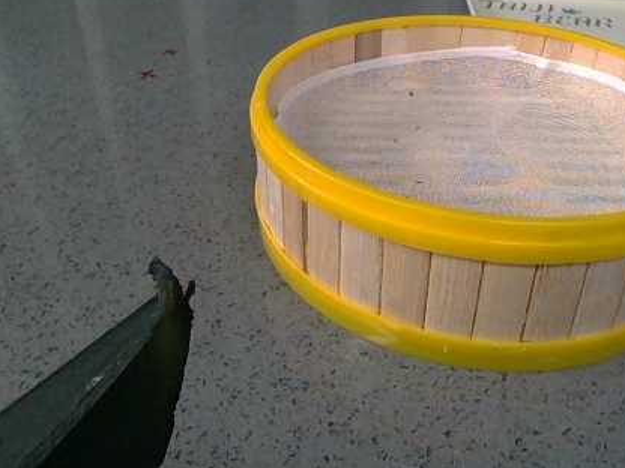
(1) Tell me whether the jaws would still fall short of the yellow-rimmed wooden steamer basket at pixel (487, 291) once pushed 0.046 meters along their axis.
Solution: Yes.
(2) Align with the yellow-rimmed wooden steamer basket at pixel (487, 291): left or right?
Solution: right
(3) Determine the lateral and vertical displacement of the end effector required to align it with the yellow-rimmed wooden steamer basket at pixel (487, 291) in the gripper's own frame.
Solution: 0.028 meters to the right, 0.066 meters down.
